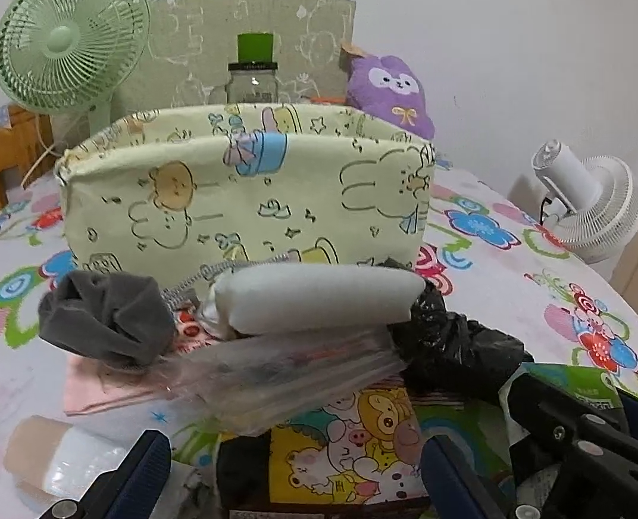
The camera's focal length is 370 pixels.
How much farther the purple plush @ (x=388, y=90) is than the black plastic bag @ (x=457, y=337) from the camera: 39.1cm.
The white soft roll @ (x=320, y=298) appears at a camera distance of 11.9cm.
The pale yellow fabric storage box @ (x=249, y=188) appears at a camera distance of 17.0cm.
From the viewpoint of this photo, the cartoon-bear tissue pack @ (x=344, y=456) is 10.7cm away.
